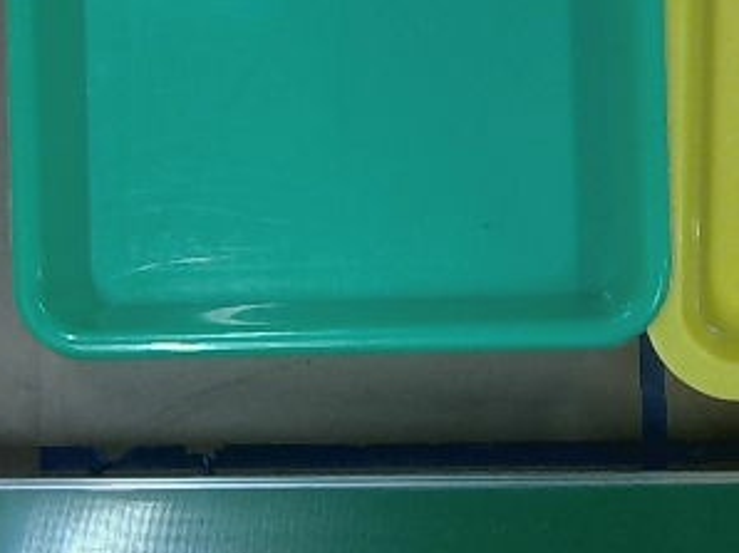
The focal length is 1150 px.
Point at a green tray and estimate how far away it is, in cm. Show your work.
Position in the image: (338, 55)
Opposite edges: (11, 38), (661, 28)
Apparent size = sqrt((661 - 11)^2 + (38 - 28)^2) = 650 px
Physical size ≈ 24.5 cm
Distance from the camera = focal length * physical size / apparent size = 1150 * 24.5 / 650 = 43.3 cm
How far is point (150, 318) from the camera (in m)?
0.45
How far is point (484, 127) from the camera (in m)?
0.45
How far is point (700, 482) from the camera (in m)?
0.39
